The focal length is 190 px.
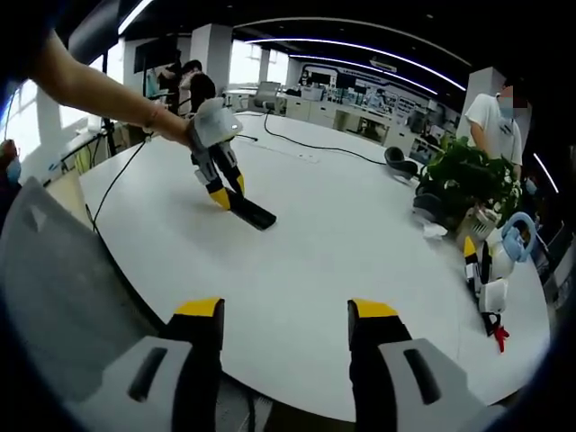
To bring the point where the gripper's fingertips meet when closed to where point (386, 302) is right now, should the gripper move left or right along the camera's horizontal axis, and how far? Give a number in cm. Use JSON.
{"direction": "right", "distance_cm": 14.4}

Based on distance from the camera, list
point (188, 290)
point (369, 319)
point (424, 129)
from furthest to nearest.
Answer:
point (424, 129), point (188, 290), point (369, 319)

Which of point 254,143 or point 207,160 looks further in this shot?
point 254,143

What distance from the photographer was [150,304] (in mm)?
194

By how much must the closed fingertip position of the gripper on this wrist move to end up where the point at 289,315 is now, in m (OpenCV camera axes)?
(-0.008, 0.073, 0.095)

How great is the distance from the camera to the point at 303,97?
2.673 metres

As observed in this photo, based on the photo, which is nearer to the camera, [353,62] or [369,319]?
[369,319]

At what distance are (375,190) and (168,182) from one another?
574 millimetres

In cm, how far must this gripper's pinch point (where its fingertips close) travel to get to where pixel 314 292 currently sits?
14.0

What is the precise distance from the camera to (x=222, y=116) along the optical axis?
0.838ft

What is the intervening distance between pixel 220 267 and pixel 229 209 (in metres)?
0.136

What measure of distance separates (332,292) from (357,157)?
61.2 cm

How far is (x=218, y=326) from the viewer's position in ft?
0.260

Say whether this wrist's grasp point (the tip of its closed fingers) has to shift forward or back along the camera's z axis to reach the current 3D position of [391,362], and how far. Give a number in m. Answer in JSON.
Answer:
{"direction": "back", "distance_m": 0.081}

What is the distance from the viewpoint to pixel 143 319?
17.4 cm

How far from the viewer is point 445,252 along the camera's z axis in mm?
340

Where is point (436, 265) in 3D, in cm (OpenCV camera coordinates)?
(32.5, 10.7, 30.6)

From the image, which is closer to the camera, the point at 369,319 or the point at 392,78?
the point at 369,319

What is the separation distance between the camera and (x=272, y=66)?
485.0cm

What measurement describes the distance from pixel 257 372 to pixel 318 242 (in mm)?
231

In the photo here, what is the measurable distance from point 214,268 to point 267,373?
0.166m

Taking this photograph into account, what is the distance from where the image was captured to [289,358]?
0.583 ft

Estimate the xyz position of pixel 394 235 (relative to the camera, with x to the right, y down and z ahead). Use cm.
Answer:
(23.6, 4.2, 36.8)

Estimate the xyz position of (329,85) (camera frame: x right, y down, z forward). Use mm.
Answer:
(1259, -3833, 4481)

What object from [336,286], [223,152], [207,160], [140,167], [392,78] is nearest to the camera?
[336,286]

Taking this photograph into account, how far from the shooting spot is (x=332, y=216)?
38.9cm

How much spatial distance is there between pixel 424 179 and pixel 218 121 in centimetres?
59.0
